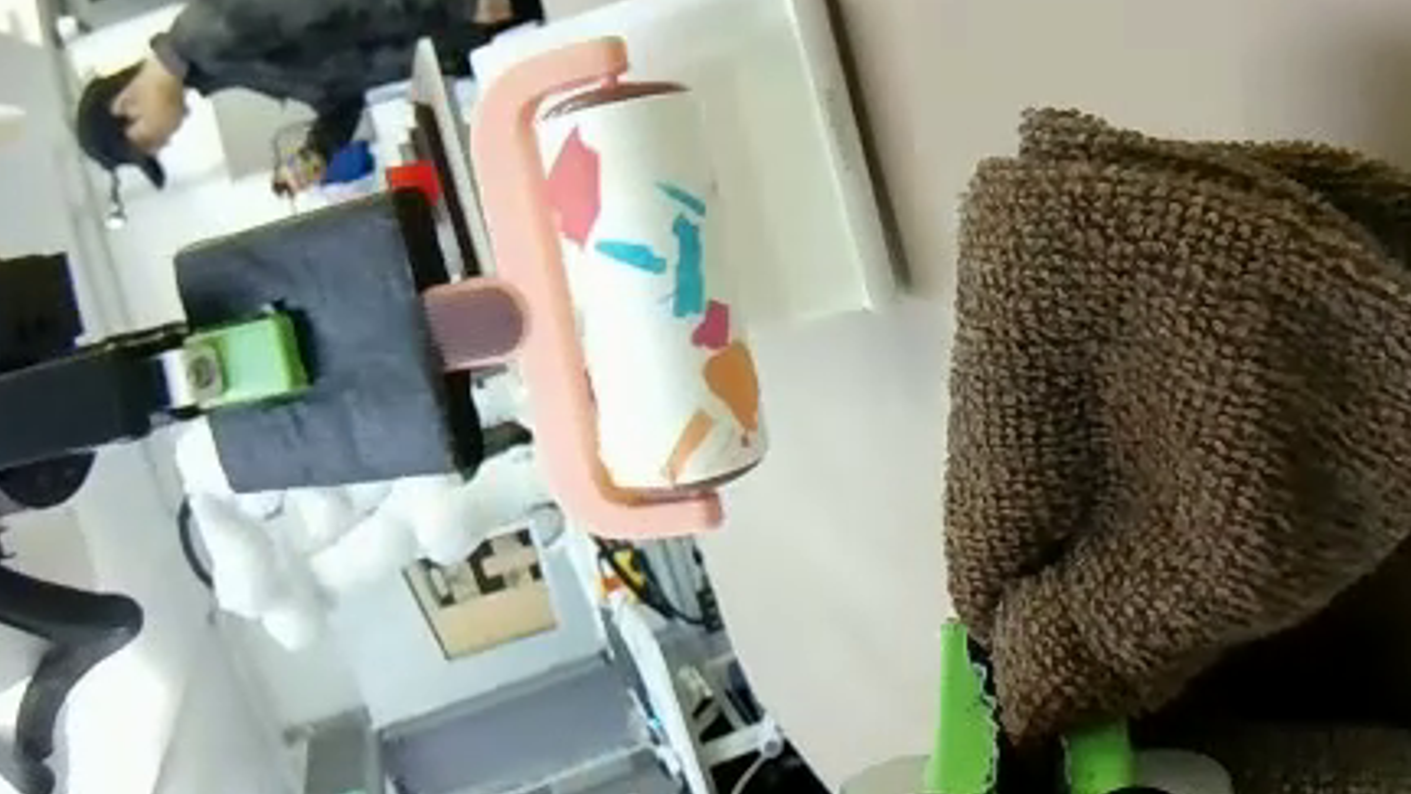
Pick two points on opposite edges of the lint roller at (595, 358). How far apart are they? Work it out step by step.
Actual size ≈ 12.7 cm
Edge pixels: (543, 58), (626, 538)
Size in the image = √((626 − 543)² + (538 − 58)²) = 487 px
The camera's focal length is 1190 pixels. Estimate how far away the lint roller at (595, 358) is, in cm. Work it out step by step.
Distance from the camera = focal length × actual size ÷ size in the image = 1190 × 12.7 ÷ 487 = 31.0 cm
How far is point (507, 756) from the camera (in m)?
5.272
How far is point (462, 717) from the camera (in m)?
5.439
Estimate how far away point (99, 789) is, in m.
3.086
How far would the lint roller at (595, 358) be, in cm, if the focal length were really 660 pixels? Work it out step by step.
Distance from the camera = focal length × actual size ÷ size in the image = 660 × 12.7 ÷ 487 = 17.2 cm
